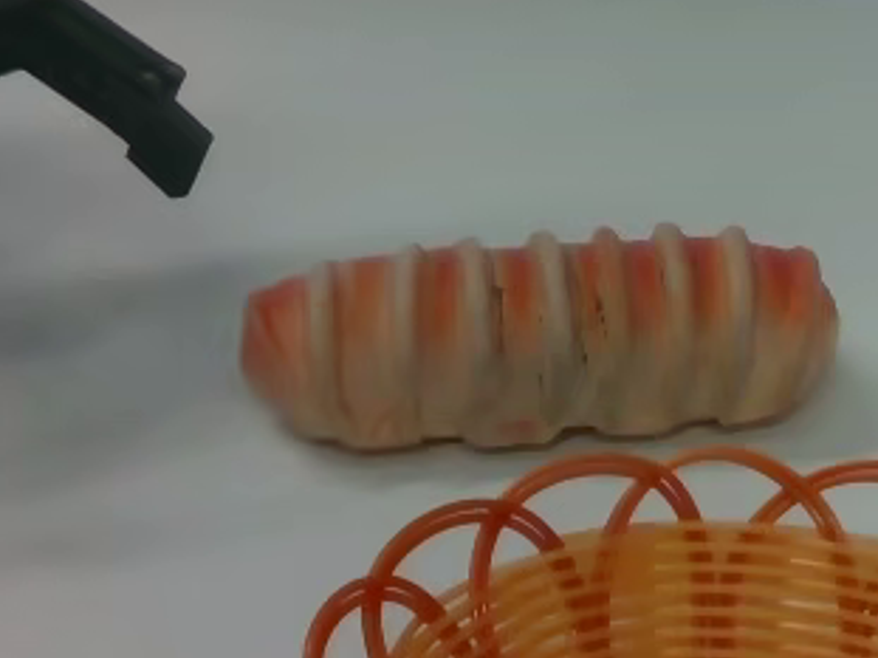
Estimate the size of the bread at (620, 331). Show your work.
Physical span ≈ 14.7 cm
Opposite edges: (244, 366), (838, 312)
Span in the image = sqrt((838 - 244)^2 + (366 - 312)^2) = 596 px
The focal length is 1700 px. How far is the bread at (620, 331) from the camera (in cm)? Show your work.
Depth = focal length * physical span / span in the image = 1700 * 14.7 / 596 = 41.9 cm
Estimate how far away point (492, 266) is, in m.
0.421
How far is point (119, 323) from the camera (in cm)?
48.3
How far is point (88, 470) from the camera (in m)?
0.413
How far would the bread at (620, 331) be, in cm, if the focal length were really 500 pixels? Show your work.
Depth = focal length * physical span / span in the image = 500 * 14.7 / 596 = 12.3 cm
